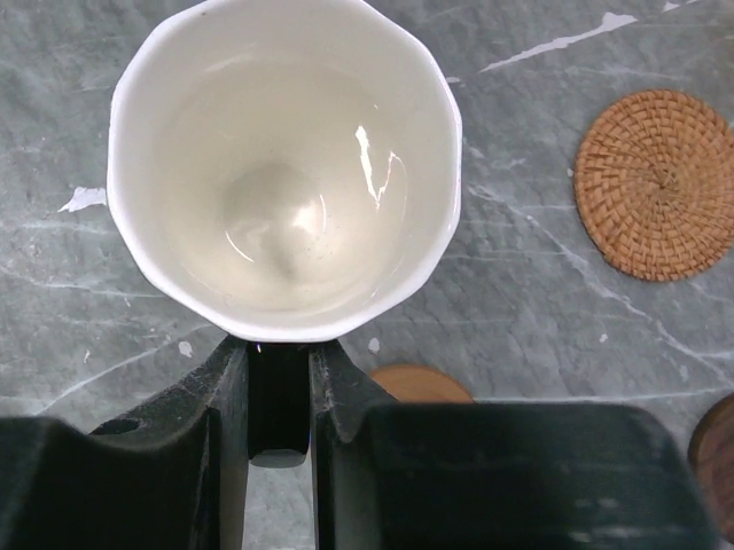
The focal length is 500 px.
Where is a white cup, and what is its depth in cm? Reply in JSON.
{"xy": [282, 180], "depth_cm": 15.0}
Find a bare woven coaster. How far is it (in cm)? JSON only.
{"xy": [661, 166], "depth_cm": 27.4}
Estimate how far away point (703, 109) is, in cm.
27.8
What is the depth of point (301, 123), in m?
0.139
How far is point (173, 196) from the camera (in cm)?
12.6
